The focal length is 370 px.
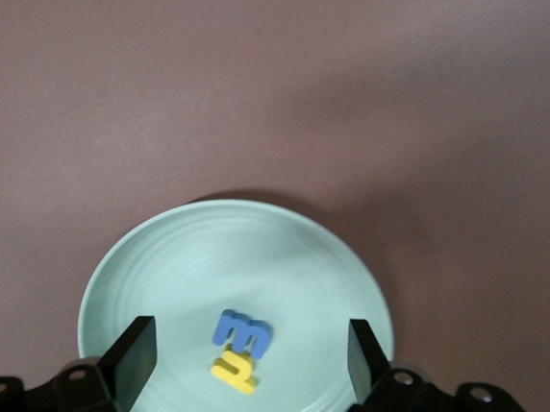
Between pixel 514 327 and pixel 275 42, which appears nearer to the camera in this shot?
pixel 275 42

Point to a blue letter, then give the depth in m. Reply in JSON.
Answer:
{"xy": [242, 333], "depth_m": 0.250}

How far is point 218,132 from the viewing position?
23.1cm

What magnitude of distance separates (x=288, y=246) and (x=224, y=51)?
126mm

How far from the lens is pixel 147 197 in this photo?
24.2 centimetres

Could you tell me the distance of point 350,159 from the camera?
0.232 m

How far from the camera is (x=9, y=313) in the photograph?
265 millimetres

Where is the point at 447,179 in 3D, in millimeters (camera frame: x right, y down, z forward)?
(108, -17, 233)

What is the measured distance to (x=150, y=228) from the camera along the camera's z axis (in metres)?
0.224

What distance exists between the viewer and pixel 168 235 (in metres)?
0.239

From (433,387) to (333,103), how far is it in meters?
0.164

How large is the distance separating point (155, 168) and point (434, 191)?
178mm

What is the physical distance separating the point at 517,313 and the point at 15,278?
34.6 centimetres

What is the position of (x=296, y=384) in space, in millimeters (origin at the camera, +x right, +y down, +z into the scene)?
(15, 127, 265)

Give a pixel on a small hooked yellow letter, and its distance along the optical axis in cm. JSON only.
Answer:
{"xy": [235, 372], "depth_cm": 25.7}

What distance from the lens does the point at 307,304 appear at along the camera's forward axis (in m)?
0.251

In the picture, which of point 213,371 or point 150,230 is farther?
point 213,371

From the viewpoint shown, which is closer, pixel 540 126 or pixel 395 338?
pixel 540 126

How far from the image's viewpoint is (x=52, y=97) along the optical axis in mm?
230
